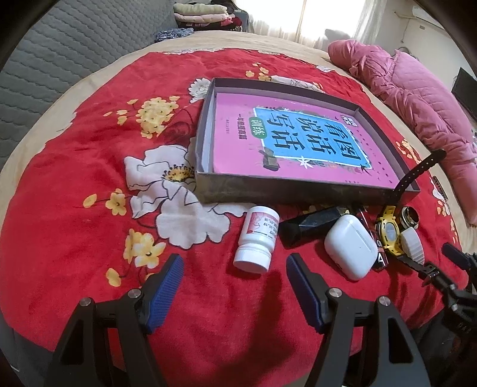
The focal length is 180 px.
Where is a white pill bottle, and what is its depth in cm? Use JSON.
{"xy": [257, 243], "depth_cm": 12.5}
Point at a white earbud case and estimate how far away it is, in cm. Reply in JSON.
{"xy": [349, 251], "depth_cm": 13.1}
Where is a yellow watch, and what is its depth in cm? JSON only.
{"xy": [387, 235], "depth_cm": 15.7}
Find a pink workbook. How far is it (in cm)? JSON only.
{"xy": [235, 140], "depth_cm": 20.3}
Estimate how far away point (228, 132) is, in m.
0.21
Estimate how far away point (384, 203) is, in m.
0.17
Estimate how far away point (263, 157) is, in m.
0.19
